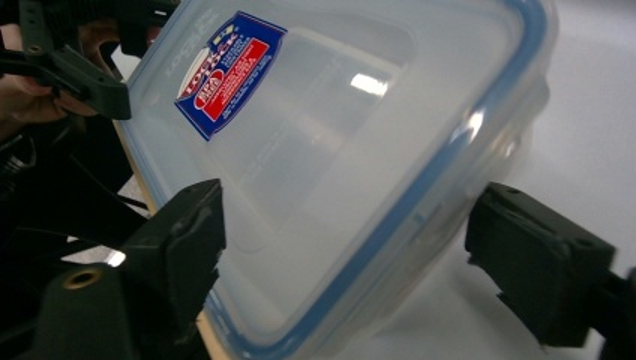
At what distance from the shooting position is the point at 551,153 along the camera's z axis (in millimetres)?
129

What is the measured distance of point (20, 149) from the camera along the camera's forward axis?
33.9cm

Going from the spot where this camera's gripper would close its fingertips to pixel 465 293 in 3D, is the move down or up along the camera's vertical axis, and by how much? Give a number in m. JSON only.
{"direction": "down", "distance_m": 0.038}

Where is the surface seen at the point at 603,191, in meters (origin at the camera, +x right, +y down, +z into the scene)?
(0.103, 0.004, 0.116)

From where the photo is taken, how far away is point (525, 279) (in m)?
0.072

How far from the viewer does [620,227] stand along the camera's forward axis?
110 mm

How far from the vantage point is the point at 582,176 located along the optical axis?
0.396 ft

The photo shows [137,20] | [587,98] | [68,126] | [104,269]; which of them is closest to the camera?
[104,269]

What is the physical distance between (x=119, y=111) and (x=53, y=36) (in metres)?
0.072

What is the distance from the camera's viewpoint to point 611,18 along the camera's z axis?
0.136 metres

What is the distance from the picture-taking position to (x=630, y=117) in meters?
0.120

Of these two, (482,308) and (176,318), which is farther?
(482,308)

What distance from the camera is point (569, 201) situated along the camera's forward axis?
0.394 feet

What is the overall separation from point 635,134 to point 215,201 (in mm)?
147

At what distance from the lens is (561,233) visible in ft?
0.217

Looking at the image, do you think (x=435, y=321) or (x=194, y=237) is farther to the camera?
(x=435, y=321)

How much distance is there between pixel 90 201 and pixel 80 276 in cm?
44.2

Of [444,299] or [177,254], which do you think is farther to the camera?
[444,299]

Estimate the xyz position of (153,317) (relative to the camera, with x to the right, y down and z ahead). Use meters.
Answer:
(-0.033, 0.028, 0.065)

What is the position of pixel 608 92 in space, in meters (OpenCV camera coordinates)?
(0.114, -0.034, 0.127)

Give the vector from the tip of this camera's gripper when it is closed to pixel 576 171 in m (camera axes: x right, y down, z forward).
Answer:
(0.089, -0.010, 0.010)

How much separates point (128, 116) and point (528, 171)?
7.69 inches

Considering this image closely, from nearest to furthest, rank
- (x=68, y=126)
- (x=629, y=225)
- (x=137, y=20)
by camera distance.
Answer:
(x=629, y=225) → (x=137, y=20) → (x=68, y=126)

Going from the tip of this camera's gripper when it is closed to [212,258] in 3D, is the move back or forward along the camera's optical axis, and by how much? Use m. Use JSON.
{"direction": "back", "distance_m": 0.031}

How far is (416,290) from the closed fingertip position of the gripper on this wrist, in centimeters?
5.5

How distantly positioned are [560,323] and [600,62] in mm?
121
